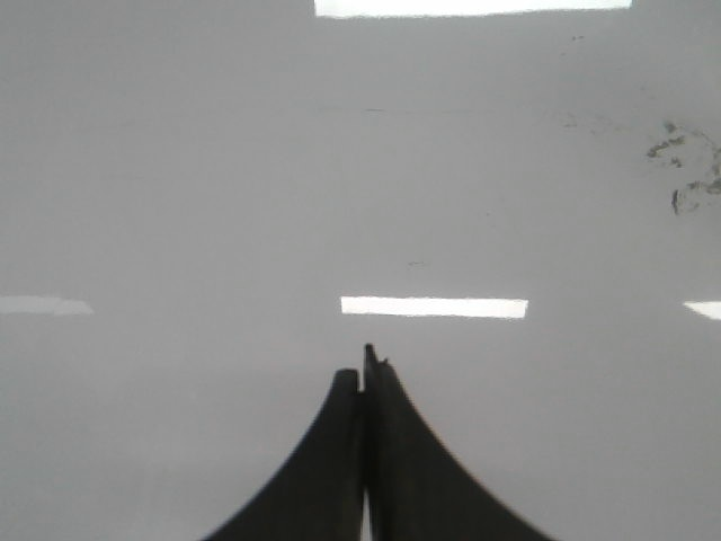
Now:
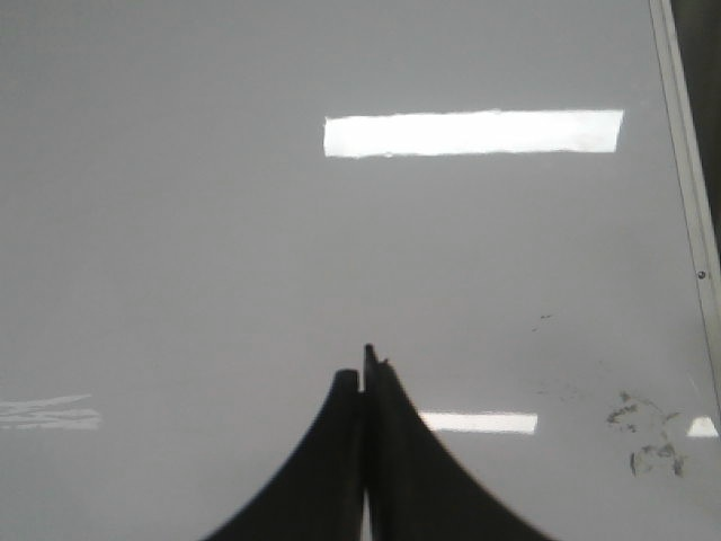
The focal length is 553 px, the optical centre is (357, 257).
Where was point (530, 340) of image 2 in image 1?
[558, 66]
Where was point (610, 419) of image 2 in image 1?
[650, 154]
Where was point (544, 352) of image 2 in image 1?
[576, 79]
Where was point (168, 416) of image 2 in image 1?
[117, 163]
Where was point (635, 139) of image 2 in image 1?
out of view
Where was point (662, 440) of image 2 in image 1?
[713, 175]
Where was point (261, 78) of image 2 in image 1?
out of view
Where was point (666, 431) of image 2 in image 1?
[717, 165]
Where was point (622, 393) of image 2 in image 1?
[667, 124]
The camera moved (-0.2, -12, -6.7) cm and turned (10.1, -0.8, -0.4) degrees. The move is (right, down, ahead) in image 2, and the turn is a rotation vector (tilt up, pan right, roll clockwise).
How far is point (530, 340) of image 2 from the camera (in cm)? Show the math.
Match in image 1: (558, 66)
Lens distortion: small
Corrected for the turn = (558, 66) rotated by (-10.1, 0.8, 0.4) degrees = (559, 171)
Disparity in y = 171 - 340 = -169 px
Pixels from centre = 171 - 257 = -86 px
Depth = (focal length * move down - pixels from centre * move ahead) / disparity = (553 * (-12) - (-86) * (-6.7)) / (-169) = (-6636 - 576.2) / (-169) = -7212.2 / (-169) = 42.7 cm
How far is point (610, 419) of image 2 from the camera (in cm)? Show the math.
Match in image 1: (650, 154)
Lens distortion: small
Corrected for the turn = (650, 154) rotated by (-10.1, 0.8, 0.4) degrees = (655, 254)
Disparity in y = 254 - 419 = -165 px
Pixels from centre = 254 - 257 = -3 px
Depth = (focal length * move down - pixels from centre * move ahead) / disparity = (553 * (-12) - (-3) * (-6.7)) / (-165) = (-6636 - 20.1) / (-165) = -6656.1 / (-165) = 40.3 cm
